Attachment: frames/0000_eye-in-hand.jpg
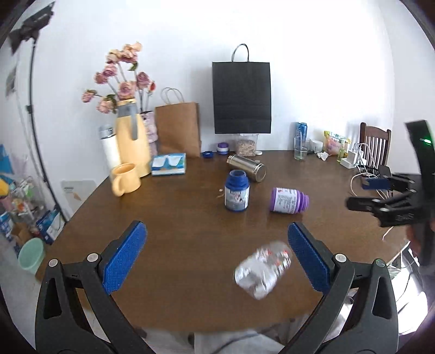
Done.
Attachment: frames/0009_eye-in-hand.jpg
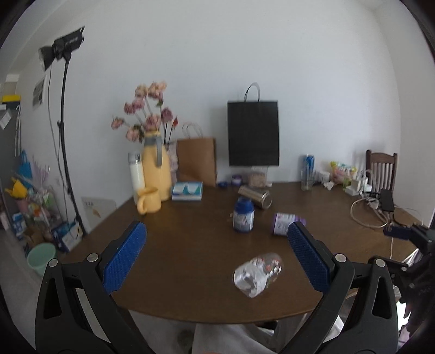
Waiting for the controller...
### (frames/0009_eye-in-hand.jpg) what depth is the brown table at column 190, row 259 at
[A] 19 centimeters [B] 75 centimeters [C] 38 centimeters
C

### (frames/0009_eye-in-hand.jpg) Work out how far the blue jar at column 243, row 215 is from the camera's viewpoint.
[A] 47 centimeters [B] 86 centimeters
A

